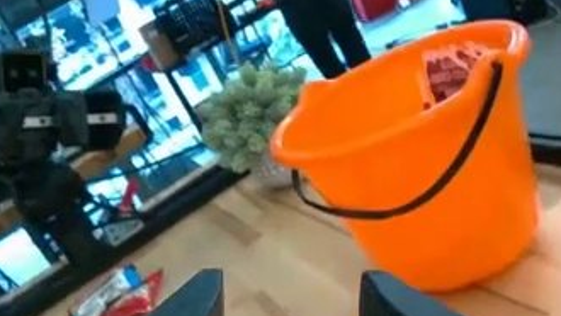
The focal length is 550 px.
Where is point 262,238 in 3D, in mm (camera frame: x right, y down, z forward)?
(-19, 83, 563)

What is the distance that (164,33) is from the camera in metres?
3.833

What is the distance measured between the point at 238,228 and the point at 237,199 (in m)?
0.098

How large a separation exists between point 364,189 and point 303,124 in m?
0.109

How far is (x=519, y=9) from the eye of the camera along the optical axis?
3.615 m

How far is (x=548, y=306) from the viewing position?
1.011 ft

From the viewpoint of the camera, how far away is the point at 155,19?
12.530 ft

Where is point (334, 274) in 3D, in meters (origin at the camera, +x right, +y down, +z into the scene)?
(0.042, 0.093, 0.437)

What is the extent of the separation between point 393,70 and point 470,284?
0.551ft

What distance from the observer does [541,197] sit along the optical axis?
40.3 cm

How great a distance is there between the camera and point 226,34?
12.706 feet

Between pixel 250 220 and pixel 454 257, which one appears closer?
pixel 454 257

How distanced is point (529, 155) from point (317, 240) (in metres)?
0.209

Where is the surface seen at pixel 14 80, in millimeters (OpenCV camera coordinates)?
(-275, -80, 566)

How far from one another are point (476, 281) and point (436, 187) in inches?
3.87

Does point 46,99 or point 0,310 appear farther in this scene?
point 0,310

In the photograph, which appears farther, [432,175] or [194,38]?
[194,38]

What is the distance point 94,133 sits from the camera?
1.892 ft

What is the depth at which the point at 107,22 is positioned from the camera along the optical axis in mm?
3994

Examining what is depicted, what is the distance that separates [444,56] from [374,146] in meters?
0.150

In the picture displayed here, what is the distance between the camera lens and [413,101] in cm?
43.3

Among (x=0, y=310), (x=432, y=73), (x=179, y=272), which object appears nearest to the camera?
(x=432, y=73)

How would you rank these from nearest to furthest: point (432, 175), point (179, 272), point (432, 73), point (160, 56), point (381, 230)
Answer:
point (432, 175) < point (381, 230) < point (432, 73) < point (179, 272) < point (160, 56)
